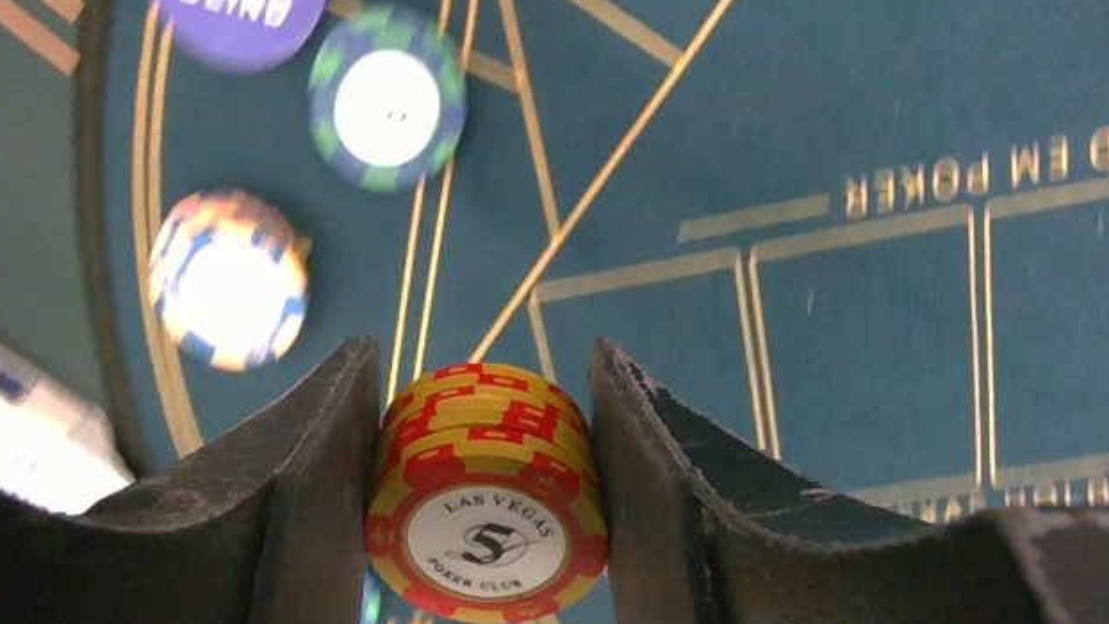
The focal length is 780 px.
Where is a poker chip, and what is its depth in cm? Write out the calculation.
Position in the image: (387, 79)
Edges: (383, 5), (392, 189)
Size in the image = √((392 - 383)² + (189 - 5)²) = 184 px
True size ≈ 4.7 cm
Distance = focal length · true size / size in the image = 780 · 4.7 / 184 = 19.9 cm
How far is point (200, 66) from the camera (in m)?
0.209
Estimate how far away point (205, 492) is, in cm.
7.5
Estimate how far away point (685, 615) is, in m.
0.078
